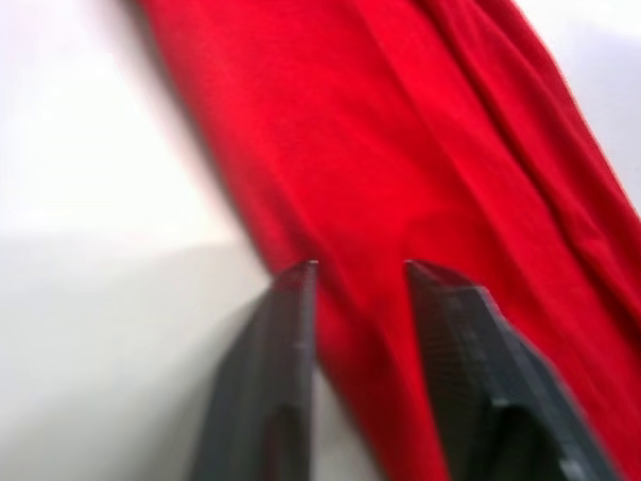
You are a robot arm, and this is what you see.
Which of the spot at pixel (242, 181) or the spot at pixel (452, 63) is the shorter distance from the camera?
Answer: spot at pixel (242, 181)
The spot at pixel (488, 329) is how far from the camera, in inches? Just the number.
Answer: 2.7
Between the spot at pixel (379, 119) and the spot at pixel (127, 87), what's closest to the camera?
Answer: spot at pixel (127, 87)
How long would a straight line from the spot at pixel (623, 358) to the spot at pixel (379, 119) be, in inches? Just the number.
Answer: 4.5
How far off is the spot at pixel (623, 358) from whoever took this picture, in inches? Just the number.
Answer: 5.5
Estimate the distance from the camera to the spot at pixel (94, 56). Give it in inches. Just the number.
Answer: 4.0
